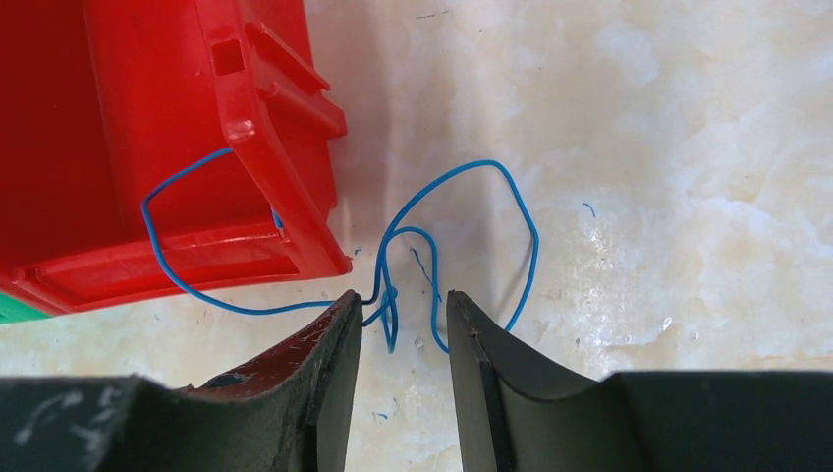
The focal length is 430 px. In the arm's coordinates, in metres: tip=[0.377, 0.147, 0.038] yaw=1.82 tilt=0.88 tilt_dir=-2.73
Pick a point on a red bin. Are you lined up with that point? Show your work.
Red bin: pixel (145, 83)
Going straight down, the gripper lands at: (416, 290)
Error right in the image ≈ -0.118 m
Error up in the image ≈ 0.087 m
Image right, in the arm's axes = (cos(yaw), sin(yaw)) = (cos(1.82), sin(1.82)) = (-0.247, 0.969)
Image up, in the arm's axes = (-sin(yaw), cos(yaw)) = (-0.969, -0.247)
Move = error right × image right + error up × image up = -0.118 × (-0.247, 0.969) + 0.087 × (-0.969, -0.247) = (-0.055, -0.136) m
Target = tip + move = (0.377, 0.147) + (-0.055, -0.136) = (0.322, 0.011) m
Length of the move = √((-0.055)² + (-0.136)²) = 0.147 m
Lined up (within 0.02 m)? 0.147 ≥ 0.02, so no
